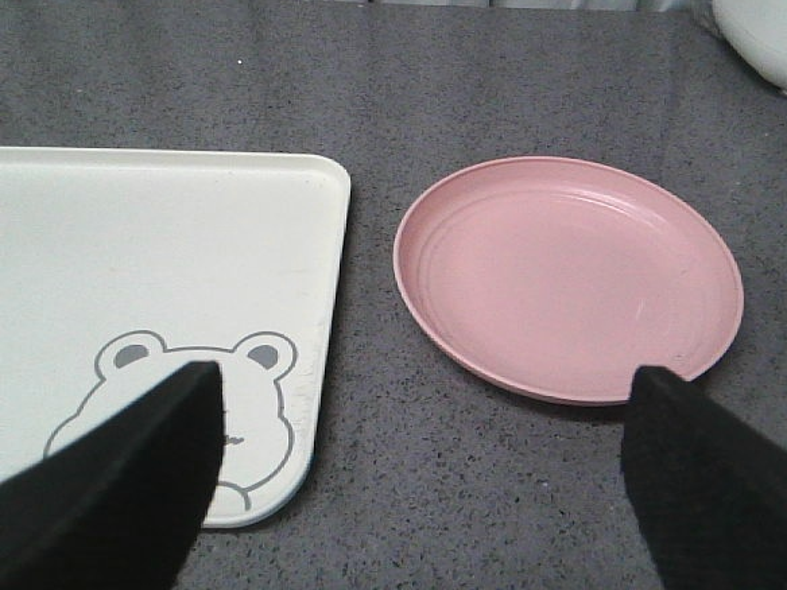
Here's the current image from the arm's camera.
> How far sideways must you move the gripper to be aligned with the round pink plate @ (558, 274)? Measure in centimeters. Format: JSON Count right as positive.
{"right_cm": 8.2}
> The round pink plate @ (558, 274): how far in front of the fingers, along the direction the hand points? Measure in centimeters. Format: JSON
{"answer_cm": 27.6}
